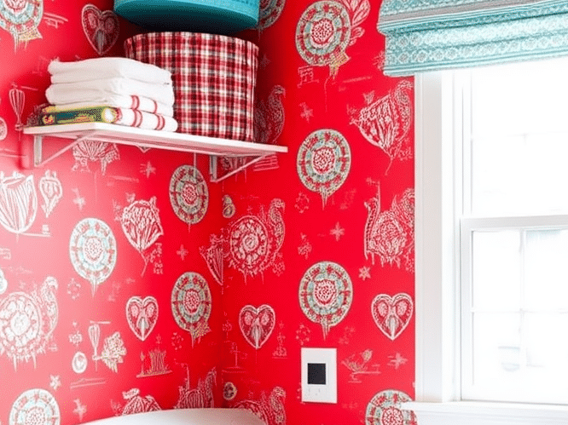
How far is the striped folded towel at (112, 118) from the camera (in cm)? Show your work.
Opposite edges: (30, 118), (177, 125)
Actual span: about 35.8 cm
Apparent span = sqrt((177 - 30)^2 + (125 - 118)^2) = 147 px
Focal length: about 1230 px
Depth = focal length * actual span / apparent span = 1230 * 35.8 / 147 = 299.6 cm
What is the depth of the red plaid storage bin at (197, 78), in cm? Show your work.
Opposite edges: (126, 54), (258, 54)
Actual span: about 34.9 cm
Apparent span = 258 - 126 = 132 px
Depth = focal length * actual span / apparent span = 1230 * 34.9 / 132 = 325.2 cm
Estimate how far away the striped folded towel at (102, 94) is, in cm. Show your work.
Opposite edges: (47, 88), (174, 101)
Actual span: about 31.2 cm
Apparent span = sqrt((174 - 47)^2 + (101 - 88)^2) = 128 px
Depth = focal length * actual span / apparent span = 1230 * 31.2 / 128 = 299.8 cm
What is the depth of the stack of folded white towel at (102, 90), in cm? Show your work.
Opposite edges: (45, 91), (174, 98)
Actual span: about 31.4 cm
Apparent span = sqrt((174 - 45)^2 + (98 - 91)^2) = 129 px
Depth = focal length * actual span / apparent span = 1230 * 31.4 / 129 = 299.4 cm
